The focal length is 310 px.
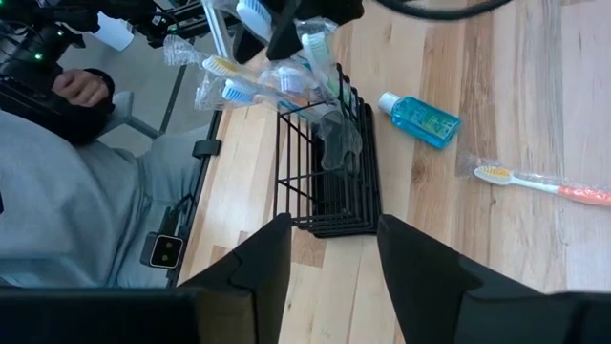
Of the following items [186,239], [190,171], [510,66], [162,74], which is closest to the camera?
[510,66]

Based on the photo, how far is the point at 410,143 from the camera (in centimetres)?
34.7

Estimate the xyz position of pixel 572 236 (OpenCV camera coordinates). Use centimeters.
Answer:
(22.2, 5.2, 25.5)

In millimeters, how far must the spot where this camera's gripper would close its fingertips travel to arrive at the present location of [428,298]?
45

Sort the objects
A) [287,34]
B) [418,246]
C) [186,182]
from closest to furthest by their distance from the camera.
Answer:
1. [418,246]
2. [287,34]
3. [186,182]

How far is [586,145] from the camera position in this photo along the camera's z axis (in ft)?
0.880

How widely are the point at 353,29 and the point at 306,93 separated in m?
0.218

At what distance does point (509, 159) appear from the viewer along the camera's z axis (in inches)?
11.59

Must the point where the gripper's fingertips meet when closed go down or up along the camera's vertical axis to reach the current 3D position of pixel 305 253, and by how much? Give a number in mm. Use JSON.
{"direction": "down", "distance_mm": 77}

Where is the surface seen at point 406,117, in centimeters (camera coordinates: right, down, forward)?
(10.9, -6.2, 33.8)

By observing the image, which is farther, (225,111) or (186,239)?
(225,111)

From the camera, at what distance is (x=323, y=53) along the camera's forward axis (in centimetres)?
21.1

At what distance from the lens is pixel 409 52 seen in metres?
0.384

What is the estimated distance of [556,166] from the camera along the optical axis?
0.274 m

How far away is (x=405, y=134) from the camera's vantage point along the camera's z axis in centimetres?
35.3

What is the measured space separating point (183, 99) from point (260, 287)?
222.9 centimetres

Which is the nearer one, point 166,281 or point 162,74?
point 166,281

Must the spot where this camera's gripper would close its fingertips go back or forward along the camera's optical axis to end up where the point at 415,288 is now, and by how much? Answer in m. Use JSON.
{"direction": "back", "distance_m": 0.035}

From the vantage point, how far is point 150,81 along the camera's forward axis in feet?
7.837

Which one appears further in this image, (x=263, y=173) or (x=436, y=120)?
(x=263, y=173)

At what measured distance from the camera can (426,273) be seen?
0.069m

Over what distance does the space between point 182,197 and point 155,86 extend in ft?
7.135

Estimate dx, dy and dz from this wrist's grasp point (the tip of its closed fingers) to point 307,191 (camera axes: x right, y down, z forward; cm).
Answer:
(-0.9, 0.2, 24.7)

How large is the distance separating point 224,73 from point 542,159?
0.945 ft

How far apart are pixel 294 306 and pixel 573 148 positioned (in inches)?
12.51

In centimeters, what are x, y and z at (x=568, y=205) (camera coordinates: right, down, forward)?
(22.5, 2.8, 26.2)

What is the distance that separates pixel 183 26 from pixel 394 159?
55.3 cm
